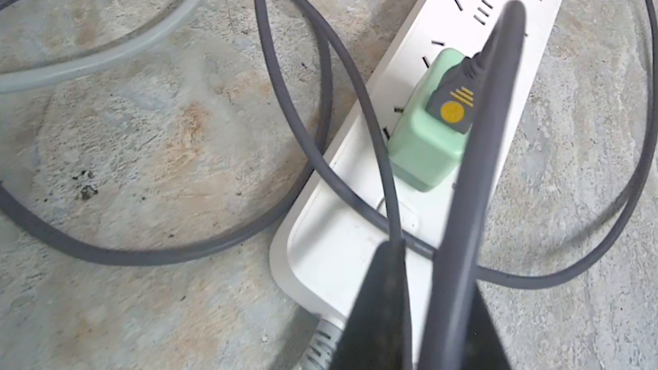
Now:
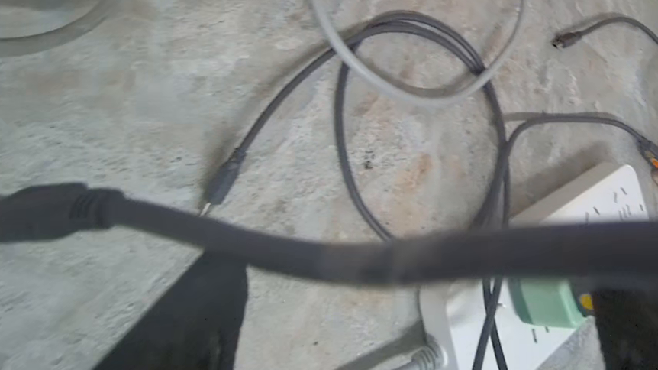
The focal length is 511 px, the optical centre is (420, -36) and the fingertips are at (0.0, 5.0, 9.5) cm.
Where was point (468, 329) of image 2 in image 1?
[347, 260]
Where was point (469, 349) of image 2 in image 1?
[358, 277]
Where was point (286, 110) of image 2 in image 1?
out of view
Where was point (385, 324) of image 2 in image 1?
[247, 355]
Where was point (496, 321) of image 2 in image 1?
[401, 217]
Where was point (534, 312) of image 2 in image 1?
[422, 174]
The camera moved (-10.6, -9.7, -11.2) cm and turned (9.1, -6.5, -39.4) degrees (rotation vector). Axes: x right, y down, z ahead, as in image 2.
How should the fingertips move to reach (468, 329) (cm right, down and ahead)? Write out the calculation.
Same point in image 1: (347, 260)
Lens distortion: small
Corrected for the turn = (347, 260) rotated by (-9.1, 6.5, 39.4) degrees = (188, 255)
Shift in x = 188 - 468 = -280 px
Pixels from centre = 188 - 420 = -232 px
Depth = (focal length × move right - pixels from centre × move ahead) / shift = (511 × (-10.6) - (-232) × (-11.2)) / (-280) = (-5416.6 - 2598.4) / (-280) = -8015 / (-280) = 28.6 cm
Right of the camera ≈ 2.7 cm
Down from the camera ≈ 19.0 cm
Offset = (right, down, depth) - fingertips = (2.7, 19.0, 28.6) - (0.0, 5.0, 9.5) = (2.7, 14.0, 19.1) cm
If I closed now, would that point be between the fingertips? no
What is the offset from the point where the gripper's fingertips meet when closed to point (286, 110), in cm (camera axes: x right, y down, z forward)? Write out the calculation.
Same point in image 1: out of view, so can't triangulate
Depth ≈ 29.3 cm
Right of the camera ≈ -7.6 cm
Down from the camera ≈ 7.8 cm
Offset = (right, down, depth) - fingertips = (-7.6, 7.8, 29.3) - (0.0, 5.0, 9.5) = (-7.6, 2.8, 19.8) cm
If I closed now, would that point be between the fingertips? no
